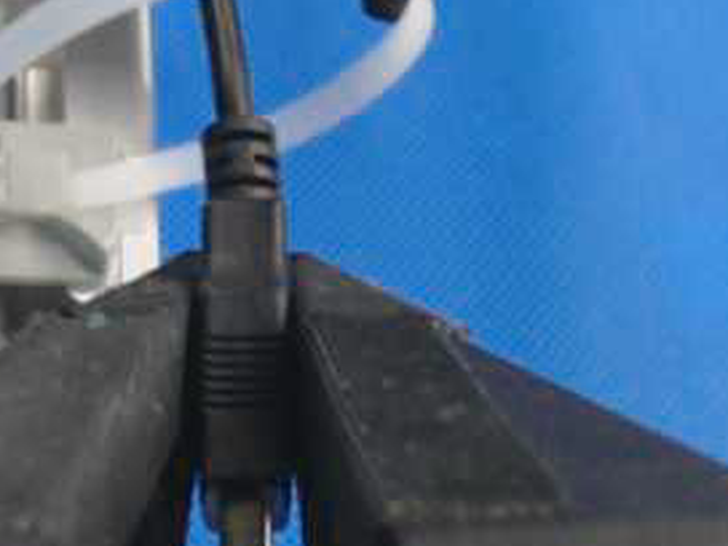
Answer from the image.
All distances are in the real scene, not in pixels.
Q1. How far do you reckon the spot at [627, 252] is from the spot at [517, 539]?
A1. approx. 16.8 cm

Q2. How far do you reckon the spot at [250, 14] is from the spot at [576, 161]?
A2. approx. 5.1 cm

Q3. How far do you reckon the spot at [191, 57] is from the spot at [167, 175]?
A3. approx. 5.3 cm

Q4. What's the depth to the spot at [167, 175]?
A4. approx. 19.1 cm

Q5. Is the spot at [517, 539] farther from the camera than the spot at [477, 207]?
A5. no

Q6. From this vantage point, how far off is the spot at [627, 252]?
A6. approx. 24.0 cm

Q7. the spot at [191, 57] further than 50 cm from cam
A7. no

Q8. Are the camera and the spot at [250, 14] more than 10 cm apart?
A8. yes

